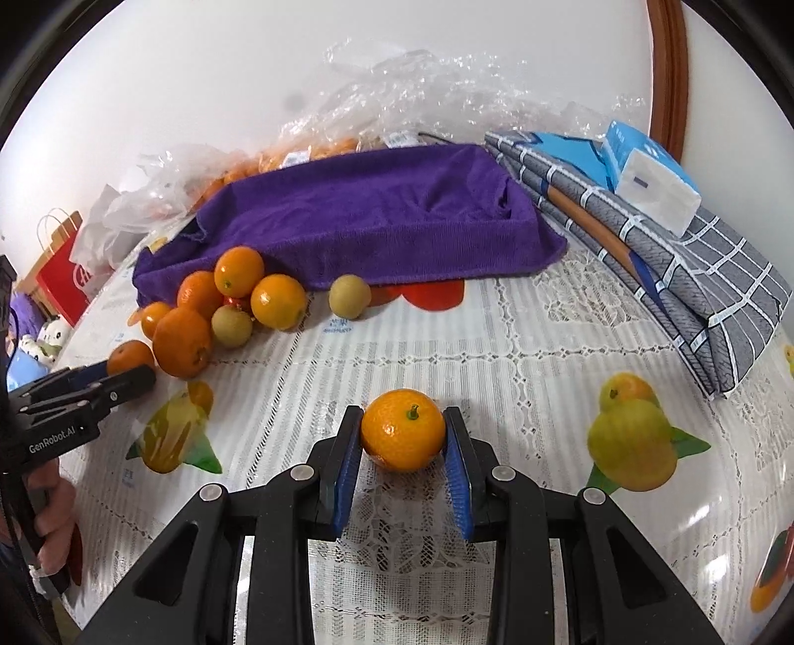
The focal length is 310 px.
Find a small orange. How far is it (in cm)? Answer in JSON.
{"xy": [403, 428], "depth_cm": 9.9}
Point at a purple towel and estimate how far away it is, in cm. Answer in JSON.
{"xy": [426, 214], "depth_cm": 23.6}
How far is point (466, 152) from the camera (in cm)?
28.7
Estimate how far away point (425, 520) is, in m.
0.10
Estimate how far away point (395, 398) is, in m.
0.11
